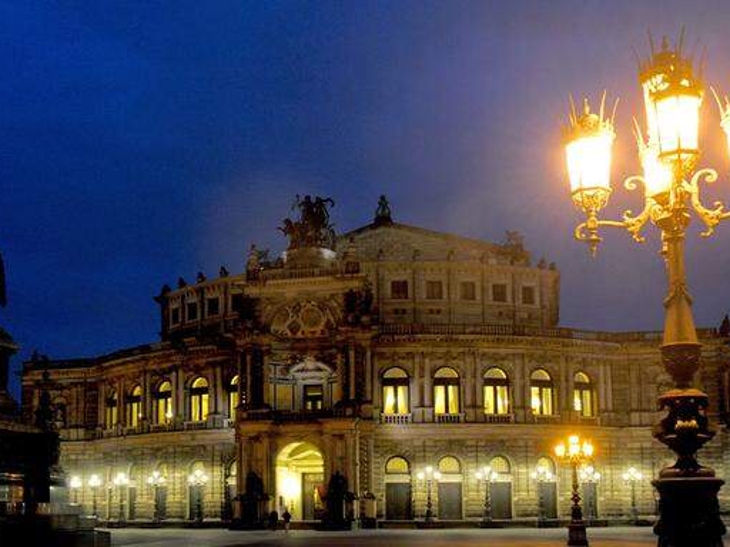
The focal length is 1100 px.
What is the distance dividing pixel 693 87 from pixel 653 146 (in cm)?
127

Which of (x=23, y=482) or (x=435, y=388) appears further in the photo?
(x=435, y=388)

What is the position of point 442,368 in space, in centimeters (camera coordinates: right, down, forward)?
(494, 604, 7005)

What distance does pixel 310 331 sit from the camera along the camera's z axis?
67991 millimetres

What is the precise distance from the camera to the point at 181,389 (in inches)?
2934

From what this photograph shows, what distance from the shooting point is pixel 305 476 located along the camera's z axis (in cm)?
6904

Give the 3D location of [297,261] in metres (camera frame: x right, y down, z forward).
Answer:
(-4.39, -0.78, 70.96)

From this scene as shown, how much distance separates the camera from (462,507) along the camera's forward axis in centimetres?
6765

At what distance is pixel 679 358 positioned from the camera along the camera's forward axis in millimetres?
14032

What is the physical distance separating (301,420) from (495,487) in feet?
43.4

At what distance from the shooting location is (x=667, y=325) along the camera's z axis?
14.3m

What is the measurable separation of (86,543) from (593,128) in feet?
62.0

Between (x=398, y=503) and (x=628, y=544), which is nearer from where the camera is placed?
(x=628, y=544)

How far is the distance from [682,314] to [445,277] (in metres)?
63.2

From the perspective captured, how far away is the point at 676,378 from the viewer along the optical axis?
14330 mm

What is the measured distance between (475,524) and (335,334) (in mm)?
14199

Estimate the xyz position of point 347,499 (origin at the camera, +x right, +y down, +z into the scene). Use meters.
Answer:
(-1.02, 12.90, 62.62)

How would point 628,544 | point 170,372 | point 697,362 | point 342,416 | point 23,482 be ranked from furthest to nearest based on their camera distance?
point 170,372 → point 342,416 → point 628,544 → point 23,482 → point 697,362

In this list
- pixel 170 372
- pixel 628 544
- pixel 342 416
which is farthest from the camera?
pixel 170 372

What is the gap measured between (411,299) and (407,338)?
7.87m

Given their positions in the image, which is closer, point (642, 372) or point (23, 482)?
point (23, 482)

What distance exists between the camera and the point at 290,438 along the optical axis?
65271 millimetres

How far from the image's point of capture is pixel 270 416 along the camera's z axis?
214ft
